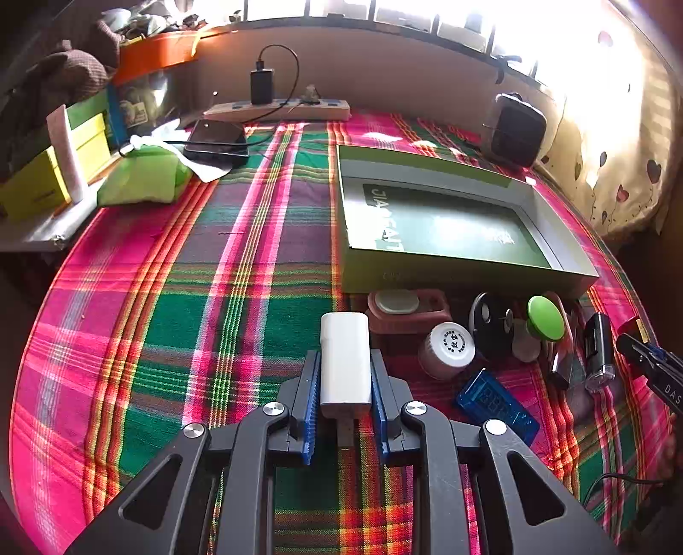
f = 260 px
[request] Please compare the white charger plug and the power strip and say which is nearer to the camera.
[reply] white charger plug
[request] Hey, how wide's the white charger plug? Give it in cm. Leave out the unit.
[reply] 2
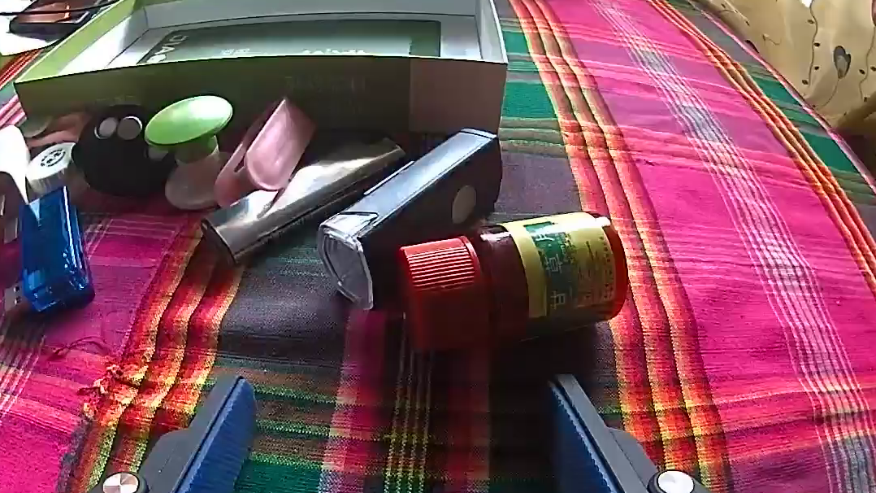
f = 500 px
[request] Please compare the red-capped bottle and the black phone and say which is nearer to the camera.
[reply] red-capped bottle
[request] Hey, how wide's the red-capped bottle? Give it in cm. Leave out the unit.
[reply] 3
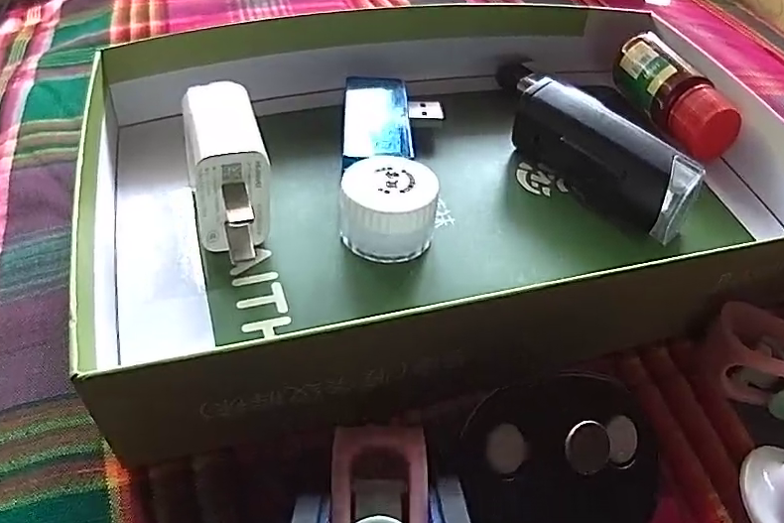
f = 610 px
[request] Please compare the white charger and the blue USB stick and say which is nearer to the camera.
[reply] white charger
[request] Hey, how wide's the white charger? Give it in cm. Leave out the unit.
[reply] 2
